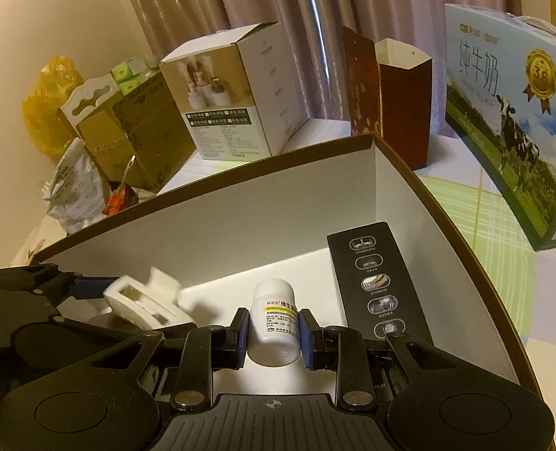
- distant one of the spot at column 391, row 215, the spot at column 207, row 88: the spot at column 207, row 88
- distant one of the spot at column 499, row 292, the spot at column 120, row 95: the spot at column 120, row 95
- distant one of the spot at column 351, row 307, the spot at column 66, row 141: the spot at column 66, row 141
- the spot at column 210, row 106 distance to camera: 36 cm
